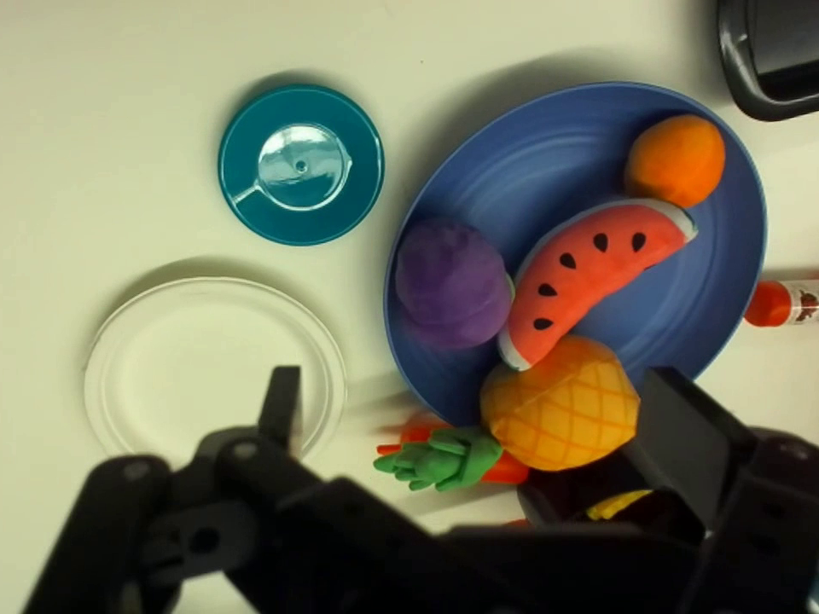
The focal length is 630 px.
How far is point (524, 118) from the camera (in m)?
0.374
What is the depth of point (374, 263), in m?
0.420
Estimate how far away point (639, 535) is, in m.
0.097
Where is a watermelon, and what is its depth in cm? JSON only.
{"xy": [592, 278], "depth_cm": 38.3}
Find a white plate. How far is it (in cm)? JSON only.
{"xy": [198, 367], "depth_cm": 43.7}
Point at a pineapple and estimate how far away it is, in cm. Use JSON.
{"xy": [562, 404], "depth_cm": 40.1}
